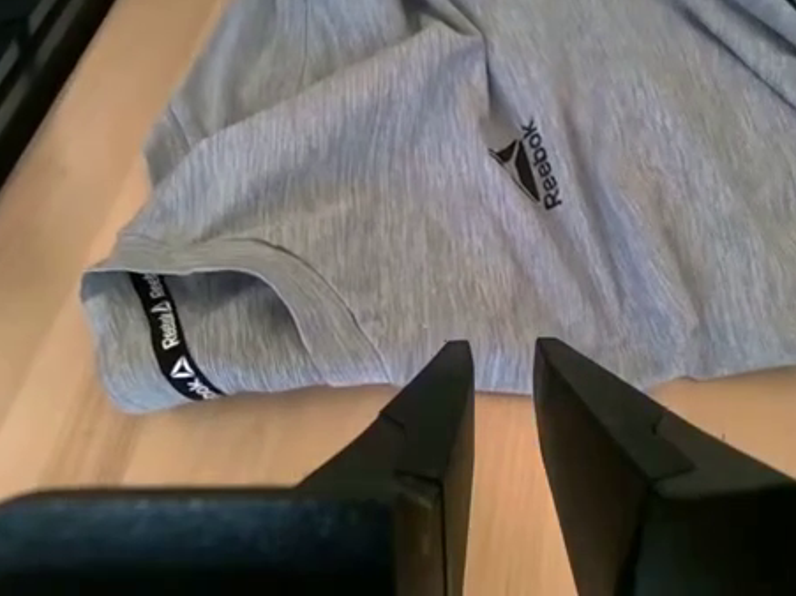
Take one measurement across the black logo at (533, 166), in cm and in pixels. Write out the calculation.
Physical size ≈ 3.5 cm
Opposite edges: (513, 139), (561, 203)
Size in pixels = √((561 - 513)² + (203 - 139)²) = 80 px
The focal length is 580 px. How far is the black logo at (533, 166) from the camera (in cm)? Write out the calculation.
Depth = focal length · physical size / size in pixels = 580 · 3.5 / 80 = 25.4 cm
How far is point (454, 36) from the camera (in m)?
0.234
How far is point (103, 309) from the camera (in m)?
0.184
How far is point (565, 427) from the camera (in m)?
0.088
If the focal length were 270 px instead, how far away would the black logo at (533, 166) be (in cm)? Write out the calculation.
Depth = focal length · physical size / size in pixels = 270 · 3.5 / 80 = 11.8 cm
